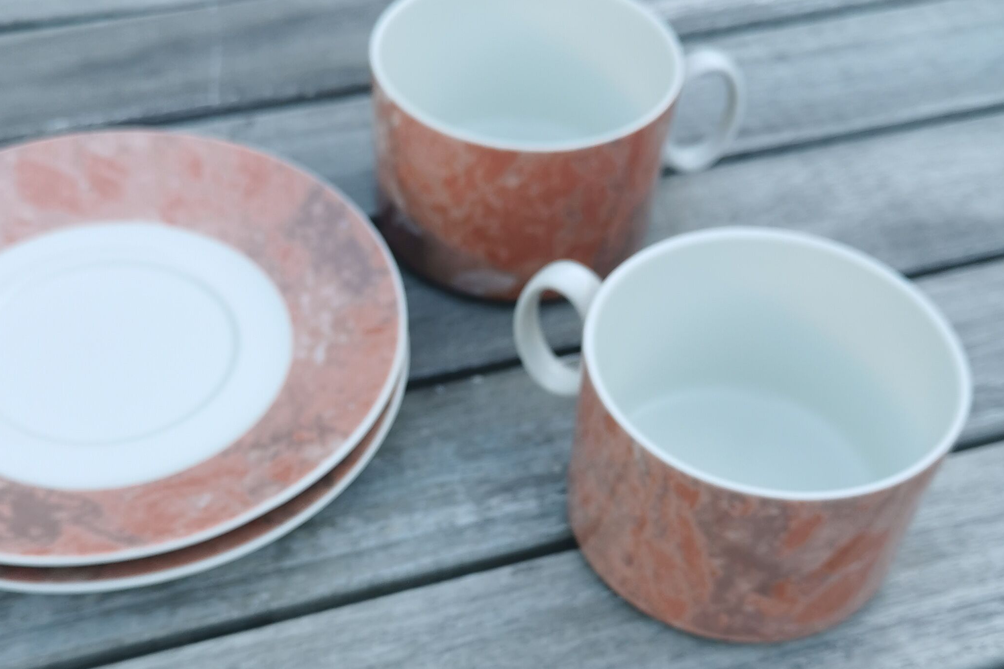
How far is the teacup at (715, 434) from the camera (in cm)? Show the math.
Endpoints: (528, 375), (971, 378)
True size ≈ 10.5 cm
Apparent size = √((971 − 528)² + (378 − 375)²) = 443 px
Focal length ≈ 1390 px
Distance from the camera = focal length × true size / apparent size = 1390 × 10.5 / 443 = 32.9 cm
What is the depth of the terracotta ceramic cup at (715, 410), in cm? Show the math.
Endpoints: (524, 364), (969, 367)
True size ≈ 10.5 cm
Apparent size = √((969 − 524)² + (367 − 364)²) = 445 px
Distance from the camera = focal length × true size / apparent size = 1390 × 10.5 / 445 = 32.8 cm
